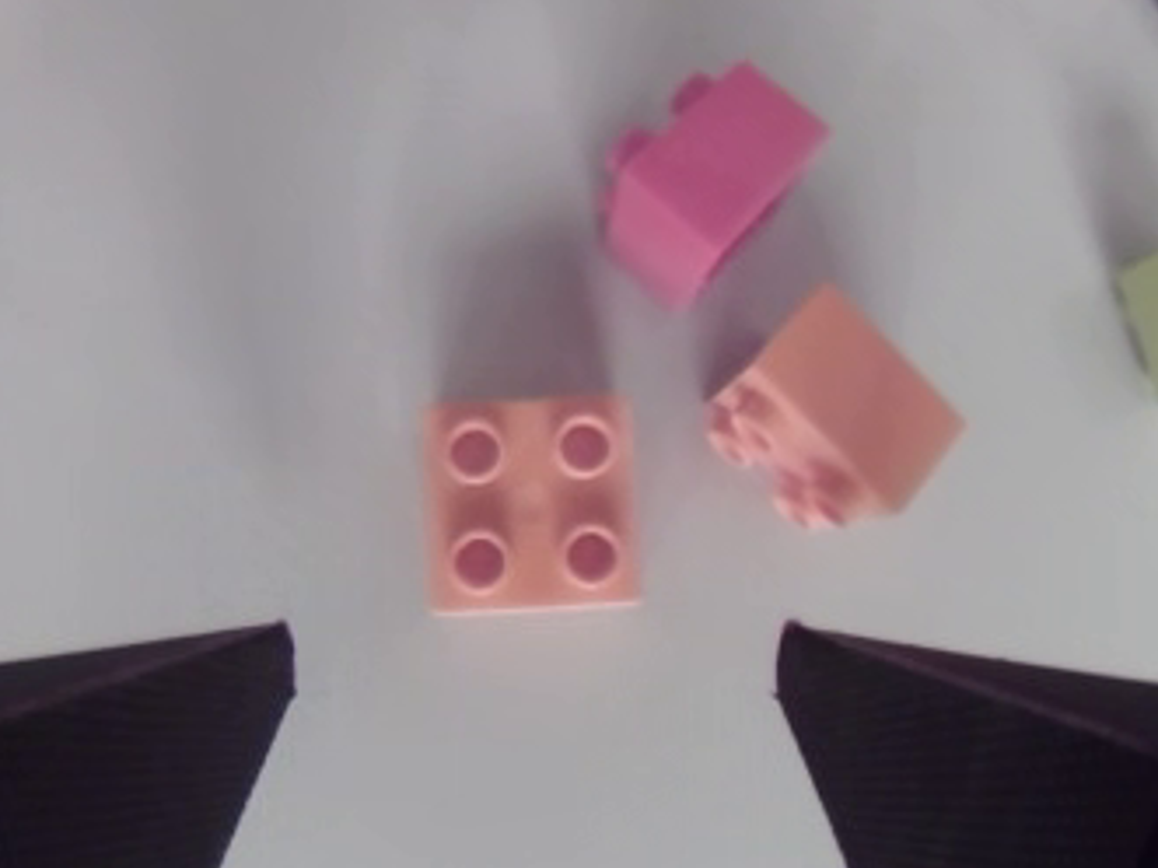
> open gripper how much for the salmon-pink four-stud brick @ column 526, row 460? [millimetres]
29 mm
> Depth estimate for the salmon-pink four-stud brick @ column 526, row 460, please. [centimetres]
11.6 cm
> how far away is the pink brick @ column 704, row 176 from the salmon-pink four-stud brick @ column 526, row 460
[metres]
0.050 m
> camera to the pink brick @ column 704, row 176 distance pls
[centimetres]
11.2 cm
